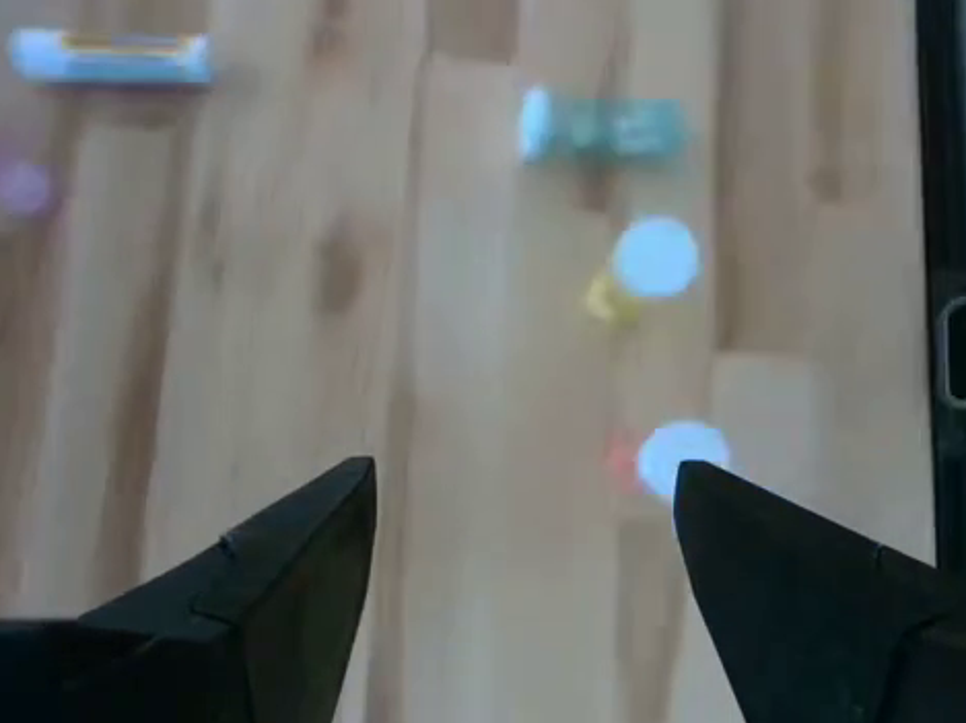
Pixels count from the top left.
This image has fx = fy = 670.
1. For a narrow frame that holds only half the photo, left or right, which half should go in so the white cap at pixel (653, 258) is excluded?
left
2. Holding the gripper still, which way must the white cap at pixel (653, 258) be shifted, left or right as the camera sees it, to end up at the gripper?
left
